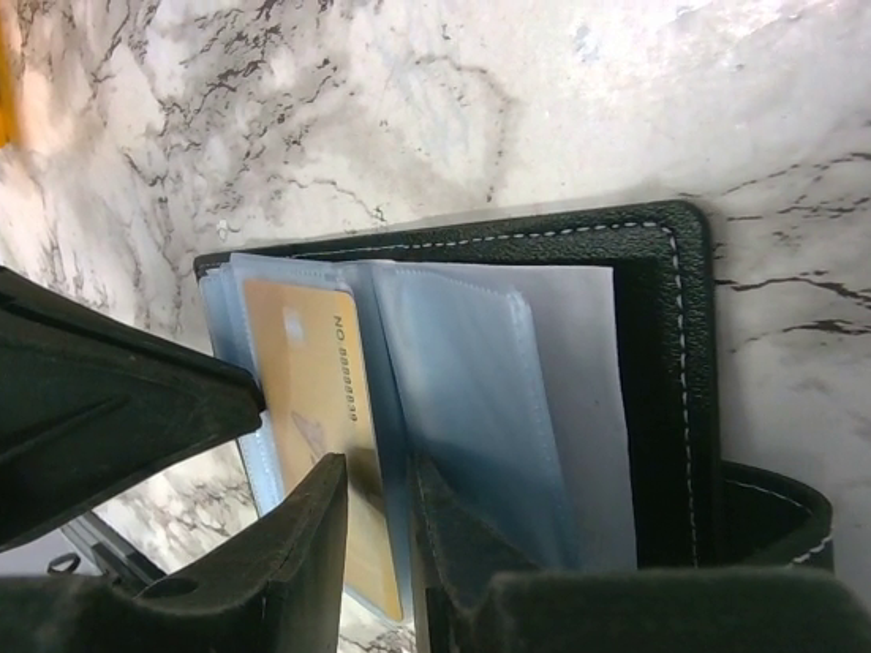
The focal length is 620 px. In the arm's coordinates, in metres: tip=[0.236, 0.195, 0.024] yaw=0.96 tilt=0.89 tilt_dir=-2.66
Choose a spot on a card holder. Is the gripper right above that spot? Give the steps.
Card holder: pixel (690, 509)
Spot straight below the gripper: (375, 465)
Error right in the picture ≈ 0.069 m
Error up in the picture ≈ 0.024 m (measured in the arm's xy plane; from this camera angle, the point appears below the landing spot)
Picture right, in the arm's axes = (cos(yaw), sin(yaw)) = (cos(0.96), sin(0.96)) = (0.574, 0.819)
Picture up, in the arm's axes = (-sin(yaw), cos(yaw)) = (-0.819, 0.574)
Move = error right × picture right + error up × picture up = 0.069 × (0.574, 0.819) + 0.024 × (-0.819, 0.574) = (0.020, 0.070) m
Goal = tip + move = (0.236, 0.195) + (0.020, 0.070) = (0.256, 0.265) m
Distance to move = √(0.020² + 0.070²) = 0.073 m
Lined up (within 0.02 m)? 0.073 ≥ 0.02, so no
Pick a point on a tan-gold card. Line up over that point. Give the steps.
Tan-gold card: pixel (307, 339)
Spot straight below the gripper: (375, 465)
Error right in the picture ≈ -0.022 m
Error up in the picture ≈ 0.026 m
Picture right, in the arm's axes = (cos(yaw), sin(yaw)) = (cos(0.96), sin(0.96)) = (0.574, 0.819)
Picture up, in the arm's axes = (-sin(yaw), cos(yaw)) = (-0.819, 0.574)
Move = error right × picture right + error up × picture up = -0.022 × (0.574, 0.819) + 0.026 × (-0.819, 0.574) = (-0.034, -0.003) m
Goal = tip + move = (0.236, 0.195) + (-0.034, -0.003) = (0.202, 0.192) m
Distance to move = √((-0.034)² + (-0.003)²) = 0.034 m
Lined up before the move (within 0.02 m)? 0.034 ≥ 0.02, so no
